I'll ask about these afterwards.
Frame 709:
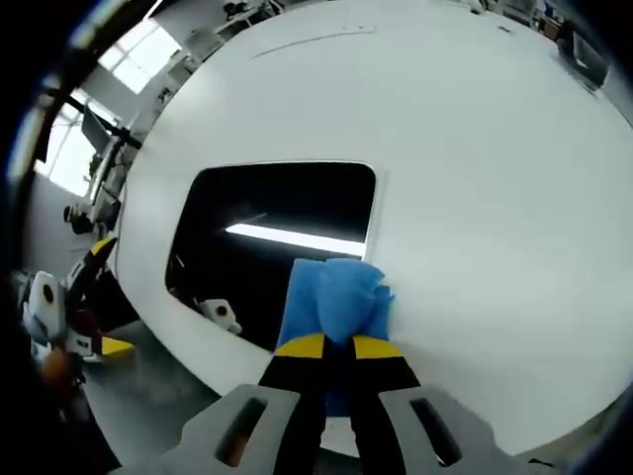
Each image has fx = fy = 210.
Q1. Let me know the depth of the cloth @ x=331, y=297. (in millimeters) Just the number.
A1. 106

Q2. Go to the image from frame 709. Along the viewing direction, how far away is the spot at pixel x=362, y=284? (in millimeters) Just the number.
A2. 109

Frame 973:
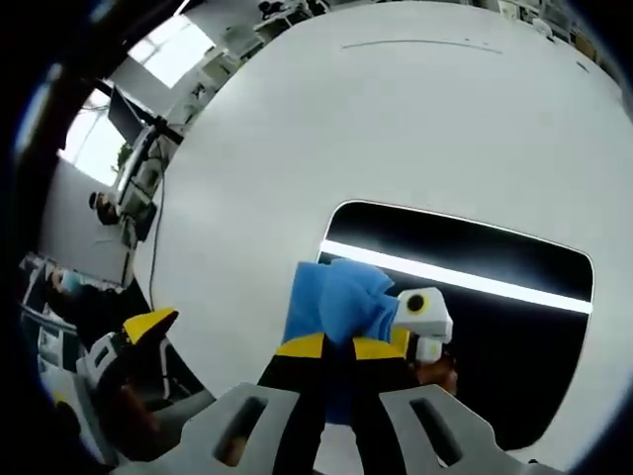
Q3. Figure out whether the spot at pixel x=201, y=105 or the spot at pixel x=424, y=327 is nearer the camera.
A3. spot at pixel x=424, y=327

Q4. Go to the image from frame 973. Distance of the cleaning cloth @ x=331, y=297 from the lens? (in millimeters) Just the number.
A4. 107

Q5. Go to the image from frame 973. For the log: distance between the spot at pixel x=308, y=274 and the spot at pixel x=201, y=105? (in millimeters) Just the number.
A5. 4741

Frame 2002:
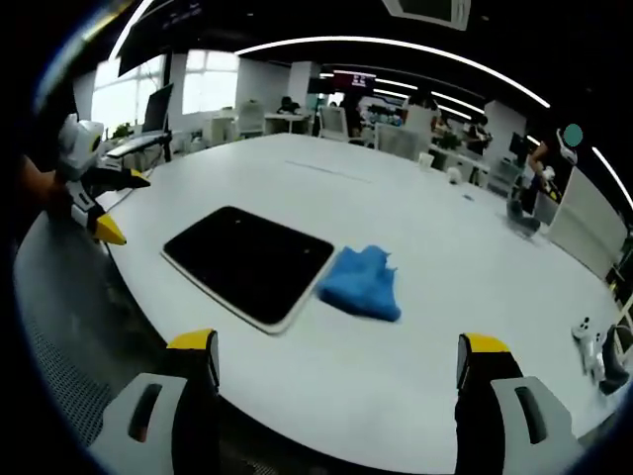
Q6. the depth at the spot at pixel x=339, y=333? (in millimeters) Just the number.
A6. 198

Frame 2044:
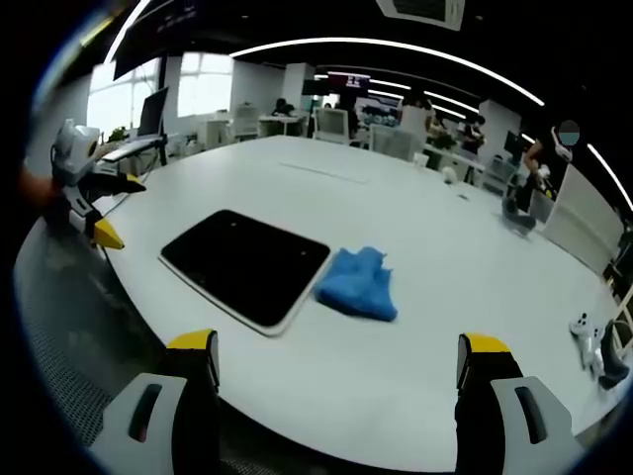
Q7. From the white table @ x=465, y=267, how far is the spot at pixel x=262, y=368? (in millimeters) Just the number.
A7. 359

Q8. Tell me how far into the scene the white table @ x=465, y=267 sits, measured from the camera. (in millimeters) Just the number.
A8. 321

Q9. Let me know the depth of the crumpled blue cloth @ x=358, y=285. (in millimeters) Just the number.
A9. 227

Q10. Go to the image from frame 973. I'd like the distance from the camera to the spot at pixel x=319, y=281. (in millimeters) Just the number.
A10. 117

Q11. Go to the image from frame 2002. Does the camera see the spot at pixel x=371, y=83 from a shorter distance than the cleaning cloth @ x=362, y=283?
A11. No

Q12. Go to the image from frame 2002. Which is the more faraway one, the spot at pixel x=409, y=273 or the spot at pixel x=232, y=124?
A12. spot at pixel x=232, y=124

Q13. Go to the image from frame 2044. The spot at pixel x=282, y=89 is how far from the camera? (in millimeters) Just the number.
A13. 5448

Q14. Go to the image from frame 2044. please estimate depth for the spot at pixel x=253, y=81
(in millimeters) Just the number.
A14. 4492

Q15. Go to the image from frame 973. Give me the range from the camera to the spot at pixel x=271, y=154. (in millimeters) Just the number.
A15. 223

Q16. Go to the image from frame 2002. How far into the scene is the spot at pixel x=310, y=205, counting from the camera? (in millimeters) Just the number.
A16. 412

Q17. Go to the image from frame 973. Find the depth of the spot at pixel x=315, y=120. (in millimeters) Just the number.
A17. 214

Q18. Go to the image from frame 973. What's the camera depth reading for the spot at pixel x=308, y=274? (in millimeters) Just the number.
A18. 127

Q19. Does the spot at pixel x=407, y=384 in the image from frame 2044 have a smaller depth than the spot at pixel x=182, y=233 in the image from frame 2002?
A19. Yes

